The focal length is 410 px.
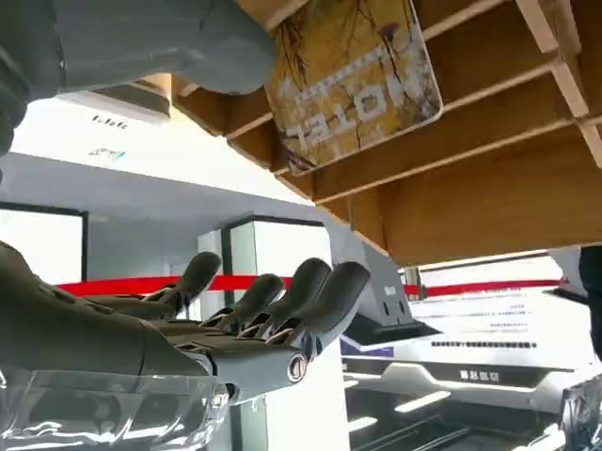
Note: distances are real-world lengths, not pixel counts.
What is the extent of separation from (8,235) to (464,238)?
2.695m

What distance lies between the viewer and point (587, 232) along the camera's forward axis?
16.9 cm

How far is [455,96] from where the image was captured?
127 millimetres

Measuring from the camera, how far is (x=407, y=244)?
21.9 centimetres

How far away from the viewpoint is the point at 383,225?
0.230m

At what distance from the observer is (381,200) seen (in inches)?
9.19

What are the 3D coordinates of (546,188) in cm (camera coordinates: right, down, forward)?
(10.5, -1.6, 18.2)

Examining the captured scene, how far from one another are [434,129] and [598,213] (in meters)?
0.075

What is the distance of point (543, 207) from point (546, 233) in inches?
0.46

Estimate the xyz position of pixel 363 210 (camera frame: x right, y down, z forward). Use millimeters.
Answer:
(33, -8, 220)

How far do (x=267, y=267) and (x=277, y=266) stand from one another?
10.9 cm

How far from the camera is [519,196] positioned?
0.189 m

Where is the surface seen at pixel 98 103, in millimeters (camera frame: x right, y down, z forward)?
(-129, -78, 250)

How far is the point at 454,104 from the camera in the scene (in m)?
0.128

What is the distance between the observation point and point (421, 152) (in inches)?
6.30

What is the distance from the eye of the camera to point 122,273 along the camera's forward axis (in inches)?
130.94
